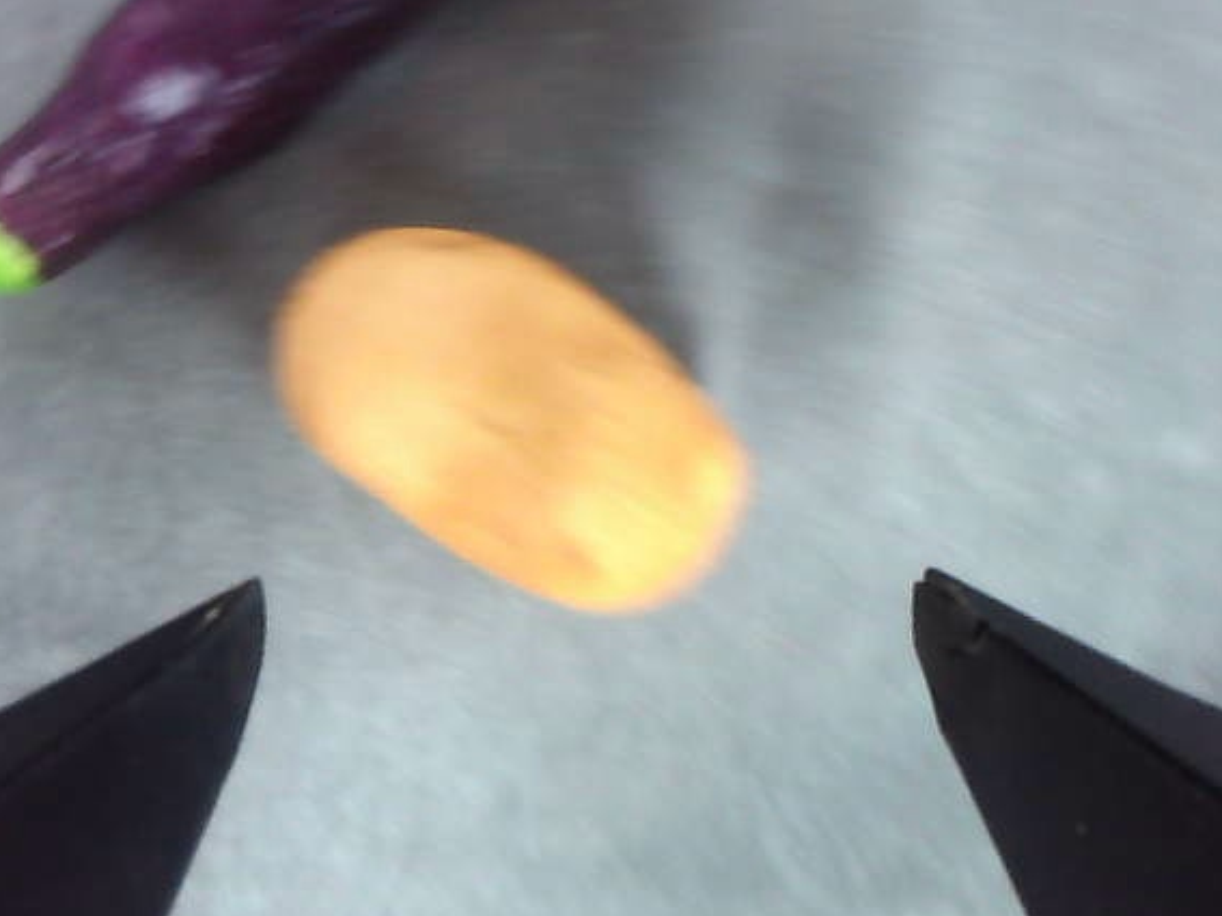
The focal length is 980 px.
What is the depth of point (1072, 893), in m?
0.099
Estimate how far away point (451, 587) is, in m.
0.222
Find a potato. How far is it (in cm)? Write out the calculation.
Pixel: (453, 369)
Edge pixels: (426, 531), (598, 294)
Size in the image = sqrt((598 - 426)**2 + (531 - 294)**2) = 293 px
Actual size ~ 5.3 cm
Depth = focal length * actual size / size in the image = 980 * 5.3 / 293 = 17.7 cm
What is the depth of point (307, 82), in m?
0.182
